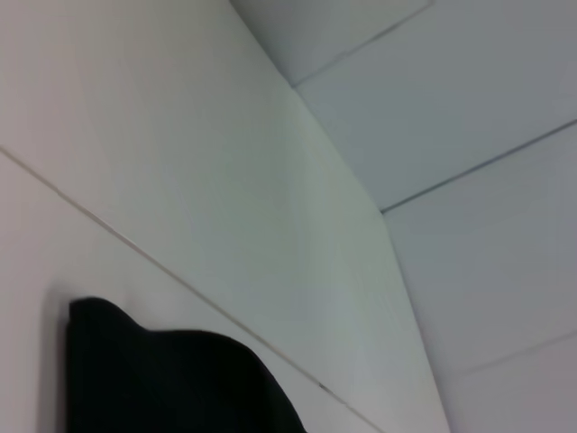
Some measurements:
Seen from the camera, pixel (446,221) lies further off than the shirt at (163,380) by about 82 cm.
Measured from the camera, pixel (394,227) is 115 cm away.
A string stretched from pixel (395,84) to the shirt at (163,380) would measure 78 cm.
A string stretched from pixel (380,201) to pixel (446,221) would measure 14 cm.
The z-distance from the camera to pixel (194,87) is 54 cm.
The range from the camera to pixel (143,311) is 33 cm.
